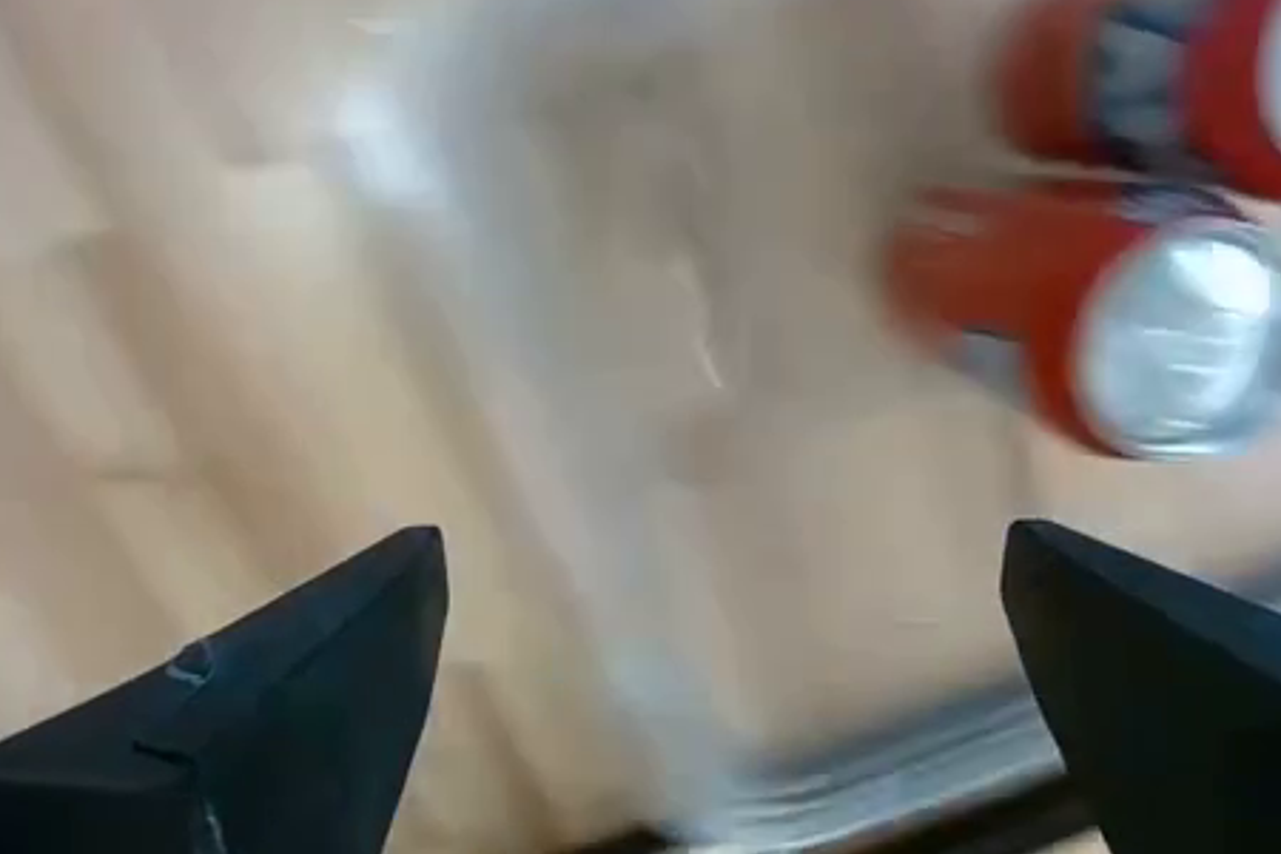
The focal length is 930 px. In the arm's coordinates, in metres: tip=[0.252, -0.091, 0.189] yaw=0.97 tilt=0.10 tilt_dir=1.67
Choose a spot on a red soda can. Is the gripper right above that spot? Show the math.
Red soda can: pixel (1117, 280)
Going straight down, the gripper lands at: (644, 294)
Error right in the picture ≈ 0.090 m
Error up in the picture ≈ 0.023 m
Picture right, in the arm's axes = (cos(yaw), sin(yaw)) = (cos(0.97), sin(0.97)) = (0.565, 0.825)
Picture up, in the arm's axes = (-sin(yaw), cos(yaw)) = (-0.825, 0.565)
Move = error right × picture right + error up × picture up = 0.090 × (0.565, 0.825) + 0.023 × (-0.825, 0.565) = (0.032, 0.087) m
Target = tip + move = (0.252, -0.091) + (0.032, 0.087) = (0.284, -0.004) m
Distance to move = √(0.032² + 0.087²) = 0.093 m
Lined up (within 0.02 m)? 0.093 ≥ 0.02, so no
